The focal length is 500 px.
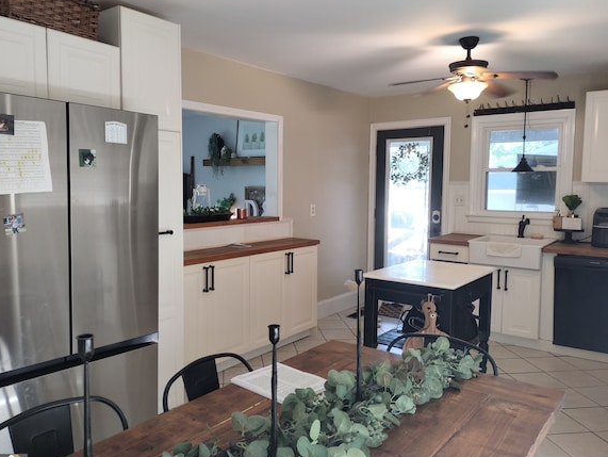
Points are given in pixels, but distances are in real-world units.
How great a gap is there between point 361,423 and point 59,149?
1.76m

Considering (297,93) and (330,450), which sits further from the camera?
(297,93)

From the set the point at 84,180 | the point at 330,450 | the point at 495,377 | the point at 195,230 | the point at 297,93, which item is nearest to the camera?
the point at 330,450

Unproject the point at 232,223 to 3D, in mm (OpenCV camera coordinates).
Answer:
(-612, -46, 4271)

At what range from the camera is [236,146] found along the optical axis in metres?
6.81

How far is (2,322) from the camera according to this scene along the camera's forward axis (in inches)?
81.1

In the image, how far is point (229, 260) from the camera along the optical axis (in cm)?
374

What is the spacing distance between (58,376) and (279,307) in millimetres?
2196

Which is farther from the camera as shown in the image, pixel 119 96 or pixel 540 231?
pixel 540 231

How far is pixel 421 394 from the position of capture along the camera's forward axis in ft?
5.11

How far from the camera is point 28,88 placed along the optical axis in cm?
232

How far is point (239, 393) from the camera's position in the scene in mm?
1690

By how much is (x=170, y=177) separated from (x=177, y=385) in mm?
1330

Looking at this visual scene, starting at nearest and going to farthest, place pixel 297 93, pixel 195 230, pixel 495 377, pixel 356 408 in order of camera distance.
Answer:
pixel 356 408
pixel 495 377
pixel 195 230
pixel 297 93

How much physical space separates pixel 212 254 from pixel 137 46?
1532 mm

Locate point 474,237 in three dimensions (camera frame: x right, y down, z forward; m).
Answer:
(1.71, 0.08, 5.05)

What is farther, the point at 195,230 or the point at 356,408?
the point at 195,230

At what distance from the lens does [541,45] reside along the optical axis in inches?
148

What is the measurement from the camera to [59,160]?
2.22 meters

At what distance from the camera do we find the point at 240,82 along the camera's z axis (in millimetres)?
4242

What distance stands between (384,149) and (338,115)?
2.64 ft

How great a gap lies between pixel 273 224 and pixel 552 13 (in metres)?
2.73

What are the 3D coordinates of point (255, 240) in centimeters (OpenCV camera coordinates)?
(-44, 10, 448)
